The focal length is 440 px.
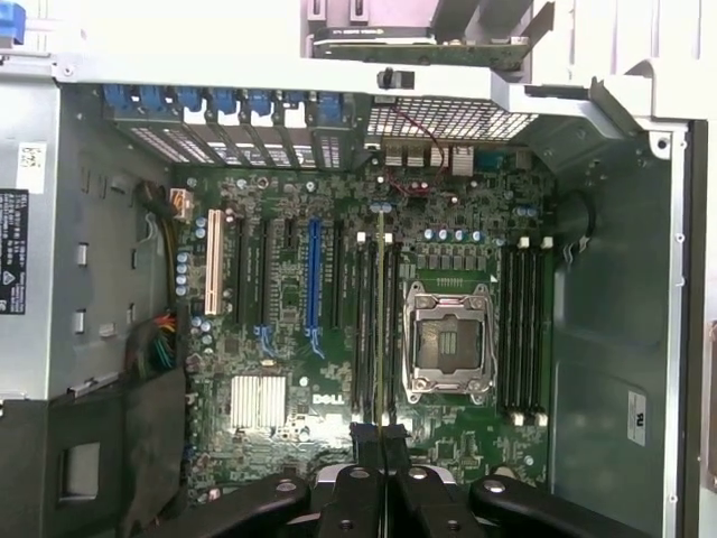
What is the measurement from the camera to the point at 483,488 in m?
0.092

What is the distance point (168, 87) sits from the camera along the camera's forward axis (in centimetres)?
25.5

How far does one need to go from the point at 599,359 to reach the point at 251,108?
28.7cm

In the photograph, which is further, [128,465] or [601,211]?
[601,211]

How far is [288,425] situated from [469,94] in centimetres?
28.6

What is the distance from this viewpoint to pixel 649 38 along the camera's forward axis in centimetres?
40.9

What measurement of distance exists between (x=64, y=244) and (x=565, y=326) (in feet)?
1.181

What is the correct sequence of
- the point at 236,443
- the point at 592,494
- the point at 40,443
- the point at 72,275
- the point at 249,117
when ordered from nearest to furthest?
1. the point at 40,443
2. the point at 72,275
3. the point at 249,117
4. the point at 592,494
5. the point at 236,443

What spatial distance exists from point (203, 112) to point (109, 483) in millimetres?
221

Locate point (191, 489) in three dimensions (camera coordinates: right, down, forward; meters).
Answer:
(-0.140, 0.181, 0.368)

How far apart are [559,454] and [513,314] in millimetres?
121

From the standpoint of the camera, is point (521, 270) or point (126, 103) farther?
point (521, 270)

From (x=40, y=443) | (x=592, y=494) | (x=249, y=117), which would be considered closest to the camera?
(x=40, y=443)

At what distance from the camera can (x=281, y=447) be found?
0.370m

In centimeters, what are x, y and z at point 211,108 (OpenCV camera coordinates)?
(-8.7, -9.9, 26.2)

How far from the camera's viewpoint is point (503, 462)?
376 mm

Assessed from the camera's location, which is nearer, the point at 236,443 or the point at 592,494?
the point at 592,494

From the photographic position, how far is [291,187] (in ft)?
1.226

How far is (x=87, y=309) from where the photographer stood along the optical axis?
0.844 ft

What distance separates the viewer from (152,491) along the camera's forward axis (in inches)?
11.52

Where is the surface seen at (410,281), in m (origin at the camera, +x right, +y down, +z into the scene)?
(0.045, 0.007, 0.375)

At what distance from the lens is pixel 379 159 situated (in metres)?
0.373

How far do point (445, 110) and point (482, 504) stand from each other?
9.82 inches
